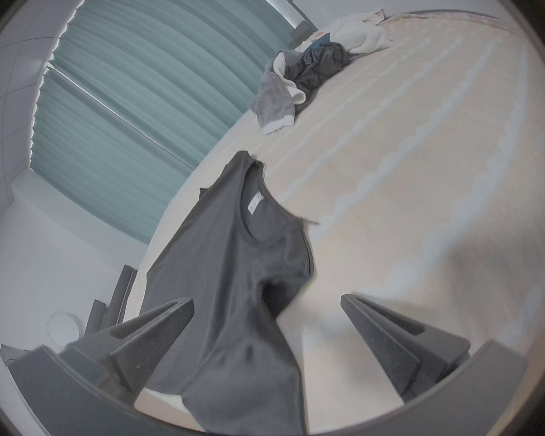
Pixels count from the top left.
The extra depth of pixel (151, 94) over pixel (202, 345) is 0.882 meters.
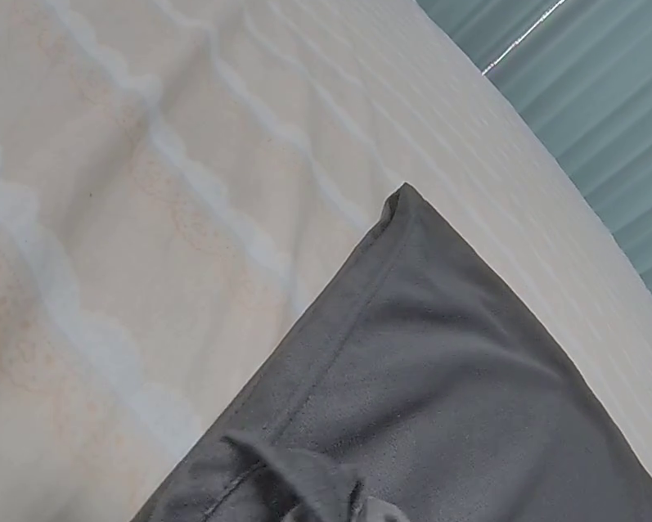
The extra depth of pixel (545, 66) over pixel (433, 65) is 0.658 meters.
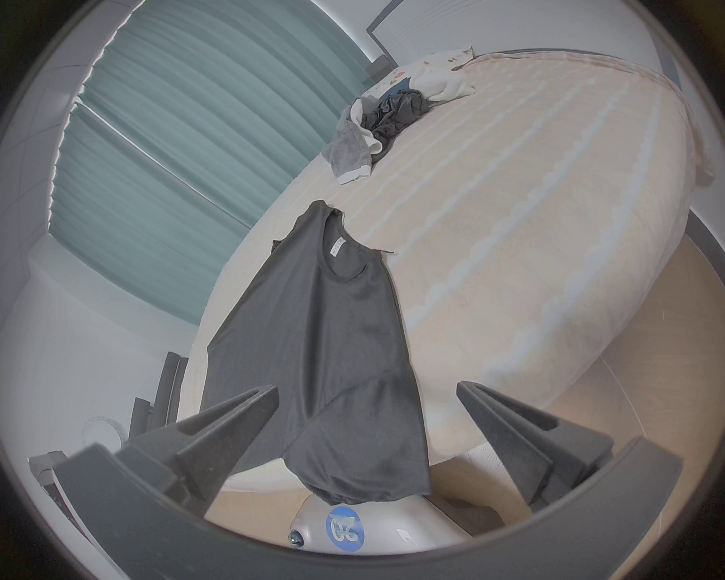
The extra depth of pixel (236, 215) over pixel (411, 292) is 1.307 meters.
